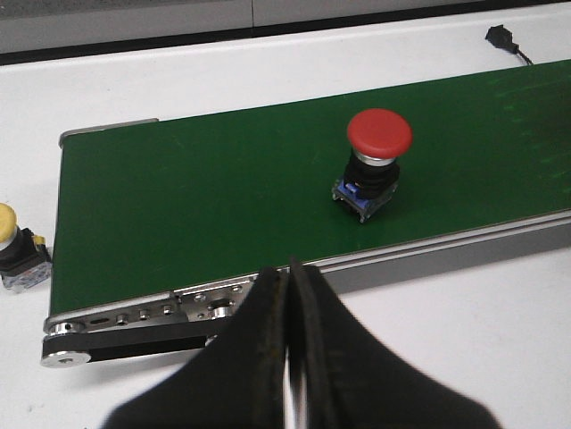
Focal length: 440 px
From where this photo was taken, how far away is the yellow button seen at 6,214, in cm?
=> about 31.1 centimetres
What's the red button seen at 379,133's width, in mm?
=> about 36 millimetres
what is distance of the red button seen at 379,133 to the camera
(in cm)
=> about 25.2 centimetres
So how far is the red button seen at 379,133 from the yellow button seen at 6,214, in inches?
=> about 10.3 inches
